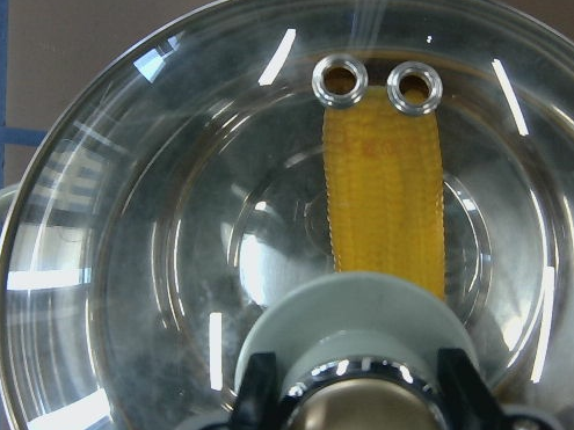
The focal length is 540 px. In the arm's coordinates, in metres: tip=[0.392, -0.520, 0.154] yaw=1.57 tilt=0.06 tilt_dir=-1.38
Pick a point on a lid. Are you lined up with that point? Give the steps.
Lid: at (167, 218)
Where the gripper would land: (356, 378)
Error right in the picture: about -0.087 m
Error up in the picture: about 0.032 m
Picture right, in the arm's axes = (cos(yaw), sin(yaw)) = (cos(1.57), sin(1.57)) = (0.001, 1.000)
Picture up, in the arm's axes = (-sin(yaw), cos(yaw)) = (-1.000, 0.001)
Move = error right * picture right + error up * picture up = -0.087 * (0.001, 1.000) + 0.032 * (-1.000, 0.001) = (-0.032, -0.087) m
Target = tip + move = (0.392, -0.520) + (-0.032, -0.087) = (0.360, -0.607) m
Length of the move = sqrt((-0.032)^2 + (-0.087)^2) = 0.093 m
Lined up (within 0.02 m)? 0.093 >= 0.02, so no
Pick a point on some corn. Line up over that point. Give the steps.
Corn: at (380, 152)
Where the gripper would land: (356, 378)
Error right in the picture: about 0.011 m
Error up in the picture: about 0.063 m
Picture right, in the arm's axes = (cos(yaw), sin(yaw)) = (cos(1.57), sin(1.57)) = (0.001, 1.000)
Picture up, in the arm's axes = (-sin(yaw), cos(yaw)) = (-1.000, 0.001)
Move = error right * picture right + error up * picture up = 0.011 * (0.001, 1.000) + 0.063 * (-1.000, 0.001) = (-0.063, 0.011) m
Target = tip + move = (0.392, -0.520) + (-0.063, 0.011) = (0.329, -0.509) m
Length of the move = sqrt((-0.063)^2 + 0.011^2) = 0.064 m
Lined up before moving (within 0.02 m)? 0.064 >= 0.02, so no
